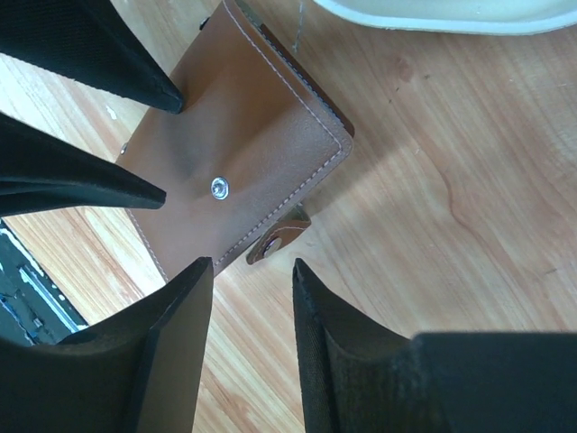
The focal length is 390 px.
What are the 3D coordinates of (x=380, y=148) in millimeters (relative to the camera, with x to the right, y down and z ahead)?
(37, -28, 159)

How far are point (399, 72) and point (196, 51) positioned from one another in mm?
77

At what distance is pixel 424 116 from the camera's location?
0.490 feet

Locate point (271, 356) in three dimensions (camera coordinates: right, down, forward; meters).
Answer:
(-0.010, 0.081, 0.225)

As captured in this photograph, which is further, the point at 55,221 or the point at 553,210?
the point at 55,221

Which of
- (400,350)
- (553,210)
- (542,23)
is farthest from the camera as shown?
(553,210)

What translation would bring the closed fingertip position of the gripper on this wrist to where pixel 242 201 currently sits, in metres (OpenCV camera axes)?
(-0.003, -0.024, 0.001)

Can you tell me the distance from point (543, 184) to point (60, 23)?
0.171 metres

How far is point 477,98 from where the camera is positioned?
14.2 centimetres

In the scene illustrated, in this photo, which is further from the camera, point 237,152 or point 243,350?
point 243,350

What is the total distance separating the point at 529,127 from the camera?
0.459 feet

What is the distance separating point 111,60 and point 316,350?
0.370ft

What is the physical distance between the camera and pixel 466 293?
6.79 inches

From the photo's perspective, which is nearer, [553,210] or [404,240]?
[553,210]

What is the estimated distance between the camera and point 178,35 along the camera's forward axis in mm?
166

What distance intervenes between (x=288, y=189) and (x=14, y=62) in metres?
0.177

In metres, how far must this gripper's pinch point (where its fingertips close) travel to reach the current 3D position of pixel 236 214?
0.021

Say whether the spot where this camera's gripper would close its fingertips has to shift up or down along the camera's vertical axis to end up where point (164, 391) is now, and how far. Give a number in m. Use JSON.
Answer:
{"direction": "down", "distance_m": 0.018}

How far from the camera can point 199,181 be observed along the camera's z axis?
0.158m

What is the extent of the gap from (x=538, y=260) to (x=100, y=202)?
168 mm

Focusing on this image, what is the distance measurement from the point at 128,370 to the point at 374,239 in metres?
0.133

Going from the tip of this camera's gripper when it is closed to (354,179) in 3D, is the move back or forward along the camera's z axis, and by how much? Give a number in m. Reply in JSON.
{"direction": "forward", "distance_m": 0.019}

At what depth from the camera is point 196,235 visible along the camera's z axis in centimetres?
16.3

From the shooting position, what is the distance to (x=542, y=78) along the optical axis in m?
0.133

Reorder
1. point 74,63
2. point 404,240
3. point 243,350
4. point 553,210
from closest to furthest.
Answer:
point 74,63 → point 553,210 → point 404,240 → point 243,350

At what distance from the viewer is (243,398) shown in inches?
9.76

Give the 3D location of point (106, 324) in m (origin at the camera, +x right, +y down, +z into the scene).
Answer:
(-0.039, 0.023, 0.081)
